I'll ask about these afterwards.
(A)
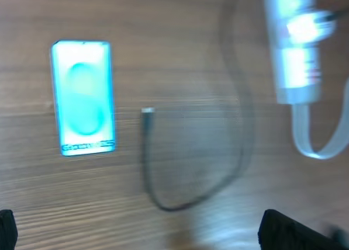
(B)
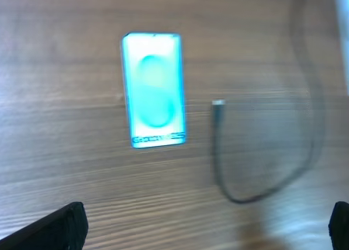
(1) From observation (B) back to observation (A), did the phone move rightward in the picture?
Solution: no
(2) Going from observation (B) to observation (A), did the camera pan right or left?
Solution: right
